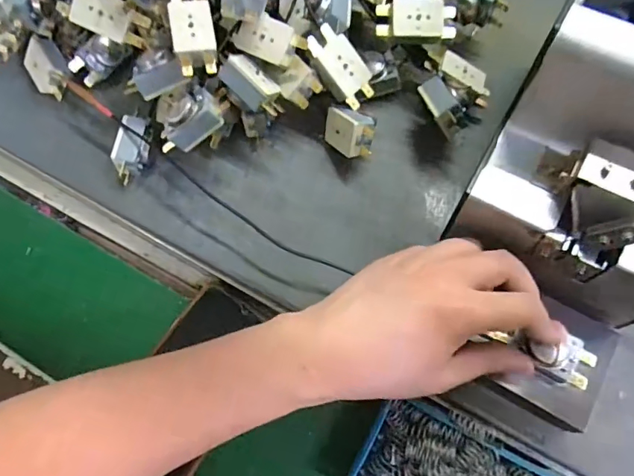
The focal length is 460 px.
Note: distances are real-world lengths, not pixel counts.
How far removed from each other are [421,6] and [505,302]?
22.5 cm

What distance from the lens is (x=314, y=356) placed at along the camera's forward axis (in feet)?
0.800

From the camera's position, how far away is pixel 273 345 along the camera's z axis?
255mm

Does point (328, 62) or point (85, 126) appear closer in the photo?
point (328, 62)

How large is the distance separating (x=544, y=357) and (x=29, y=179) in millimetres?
427

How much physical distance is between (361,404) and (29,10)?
375 mm

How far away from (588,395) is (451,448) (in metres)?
0.087

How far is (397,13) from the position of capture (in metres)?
0.338

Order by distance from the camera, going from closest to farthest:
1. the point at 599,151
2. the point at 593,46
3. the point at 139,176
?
the point at 593,46, the point at 599,151, the point at 139,176

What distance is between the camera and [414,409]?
302mm

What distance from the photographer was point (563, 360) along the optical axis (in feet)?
0.887

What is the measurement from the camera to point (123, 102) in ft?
1.319

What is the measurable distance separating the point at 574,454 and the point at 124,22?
414mm

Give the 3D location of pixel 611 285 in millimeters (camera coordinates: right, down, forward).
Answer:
(184, 30, 291)

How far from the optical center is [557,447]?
0.948 ft

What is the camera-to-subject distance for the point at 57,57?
377 millimetres

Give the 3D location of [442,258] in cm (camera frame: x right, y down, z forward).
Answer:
(7.2, 1.2, 26.6)

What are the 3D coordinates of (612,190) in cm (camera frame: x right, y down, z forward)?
(14.8, -2.4, 23.3)

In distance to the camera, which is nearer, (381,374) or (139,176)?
(381,374)

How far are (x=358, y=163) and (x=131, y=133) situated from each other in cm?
17.4

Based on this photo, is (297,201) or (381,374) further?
(297,201)

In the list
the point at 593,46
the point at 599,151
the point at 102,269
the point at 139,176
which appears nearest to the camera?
the point at 593,46

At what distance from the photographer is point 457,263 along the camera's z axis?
0.259 metres
